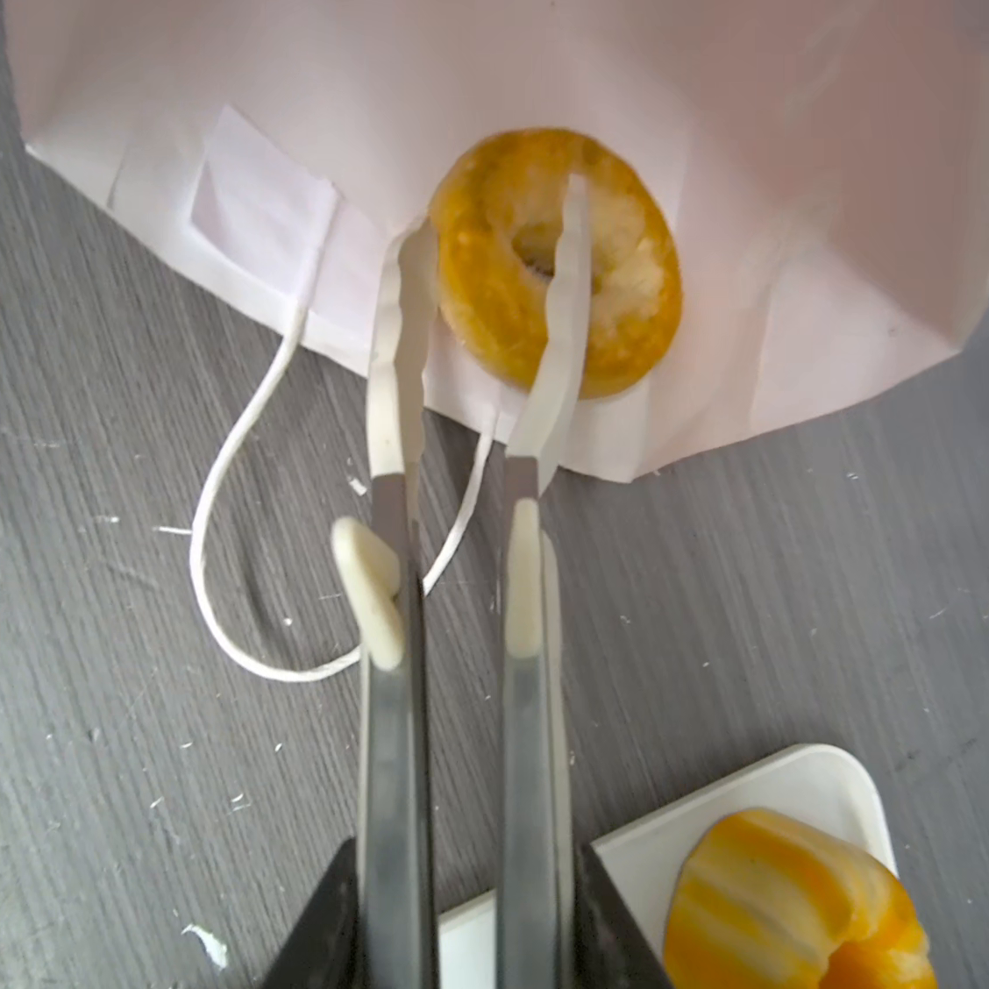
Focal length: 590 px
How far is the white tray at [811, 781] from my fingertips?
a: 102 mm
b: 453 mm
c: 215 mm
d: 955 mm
c: 215 mm
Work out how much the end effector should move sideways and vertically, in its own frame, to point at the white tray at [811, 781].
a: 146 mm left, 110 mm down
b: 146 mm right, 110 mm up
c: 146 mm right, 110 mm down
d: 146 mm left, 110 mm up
c: 146 mm right, 110 mm down
